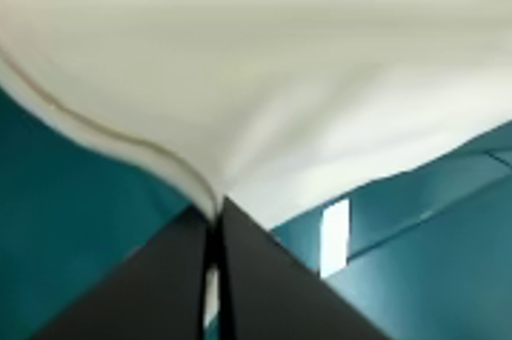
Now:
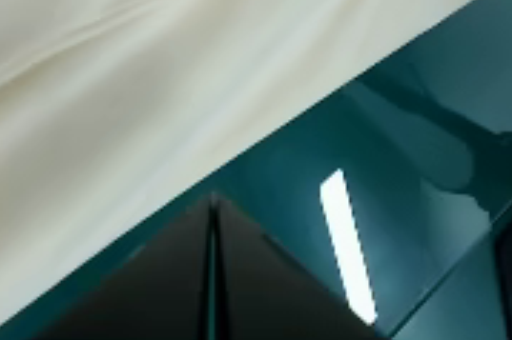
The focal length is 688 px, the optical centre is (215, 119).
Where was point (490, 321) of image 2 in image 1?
out of view
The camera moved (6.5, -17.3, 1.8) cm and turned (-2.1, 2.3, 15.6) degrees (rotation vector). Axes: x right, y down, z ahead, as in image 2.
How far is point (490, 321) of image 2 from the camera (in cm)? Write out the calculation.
In image 1: out of view, so can't triangulate
Estimated depth ≈ 55.7 cm
